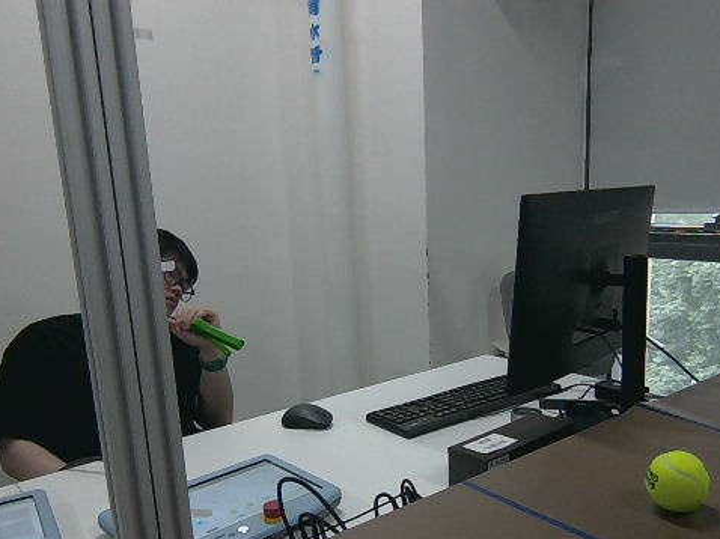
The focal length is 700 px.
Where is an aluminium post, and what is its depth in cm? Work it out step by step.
Location: (88, 33)
Edge pixels: (83, 315), (163, 305)
Apparent size = sqrt((163 - 83)^2 + (315 - 305)^2) = 81 px
Physical size: about 6.2 cm
Distance from the camera = focal length * physical size / apparent size = 700 * 6.2 / 81 = 53.6 cm
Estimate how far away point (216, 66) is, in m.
2.546
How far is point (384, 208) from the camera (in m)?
2.591
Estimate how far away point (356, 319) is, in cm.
282.6
